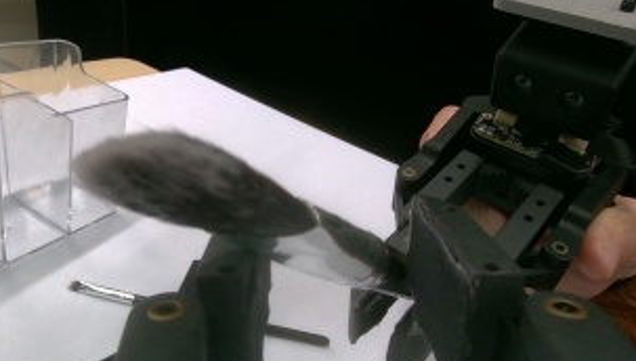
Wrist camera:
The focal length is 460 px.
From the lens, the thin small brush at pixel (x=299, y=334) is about 25.9 centimetres away.
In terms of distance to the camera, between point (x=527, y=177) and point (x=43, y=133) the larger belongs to point (x=43, y=133).
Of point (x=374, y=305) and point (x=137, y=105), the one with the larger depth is point (x=137, y=105).
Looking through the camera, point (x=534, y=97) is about 18.2 centimetres away.
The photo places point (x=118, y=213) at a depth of 30.8 centimetres.
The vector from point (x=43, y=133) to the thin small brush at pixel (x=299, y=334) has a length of 17.4 centimetres.
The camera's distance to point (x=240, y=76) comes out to 99.4 centimetres.
